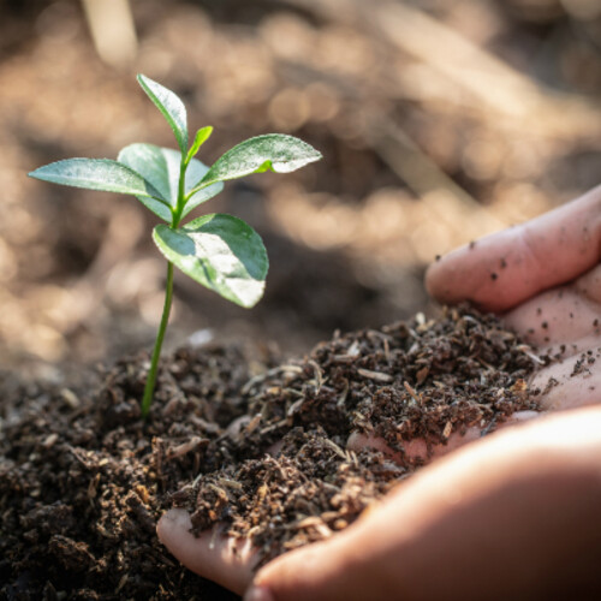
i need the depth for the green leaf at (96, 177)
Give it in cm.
Approximately 26.1 cm.
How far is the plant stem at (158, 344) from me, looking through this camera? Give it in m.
Approximately 0.293 m.
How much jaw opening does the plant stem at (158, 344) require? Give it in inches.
Approximately 0.1 in.
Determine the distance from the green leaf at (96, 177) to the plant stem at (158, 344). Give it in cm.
Approximately 6.0 cm.
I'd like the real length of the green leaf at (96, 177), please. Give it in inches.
Approximately 1.6 in.
